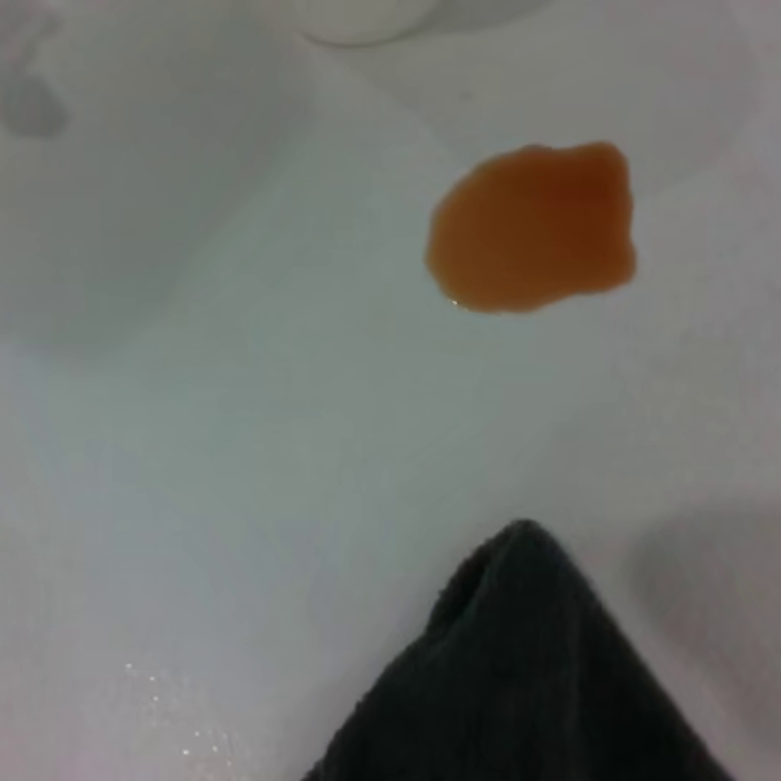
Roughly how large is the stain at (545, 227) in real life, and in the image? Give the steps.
True span ≈ 4.6 cm
Edges: (428, 234), (631, 222)
Span in the image = √((631 - 428)² + (234 - 222)²) = 203 px
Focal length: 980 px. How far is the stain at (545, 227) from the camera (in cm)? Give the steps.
Distance = focal length × true span / span in the image = 980 × 4.6 / 203 = 22.2 cm
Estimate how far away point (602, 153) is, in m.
0.234
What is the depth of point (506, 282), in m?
0.228
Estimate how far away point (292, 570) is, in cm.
21.7
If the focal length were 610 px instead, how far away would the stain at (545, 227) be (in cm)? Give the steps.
Distance = focal length × true span / span in the image = 610 × 4.6 / 203 = 13.8 cm
